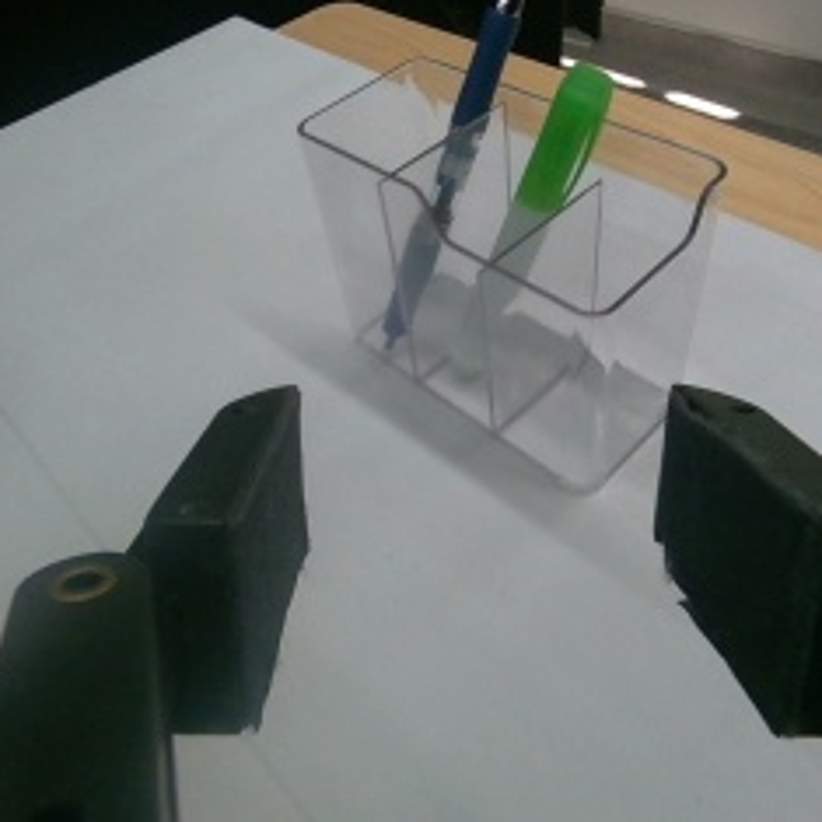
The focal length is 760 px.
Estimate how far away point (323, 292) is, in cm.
35.3
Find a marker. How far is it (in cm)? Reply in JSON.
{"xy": [582, 96], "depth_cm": 21.2}
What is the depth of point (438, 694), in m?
0.23
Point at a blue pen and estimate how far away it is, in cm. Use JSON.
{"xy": [501, 19], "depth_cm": 24.5}
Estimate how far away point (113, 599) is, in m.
0.06
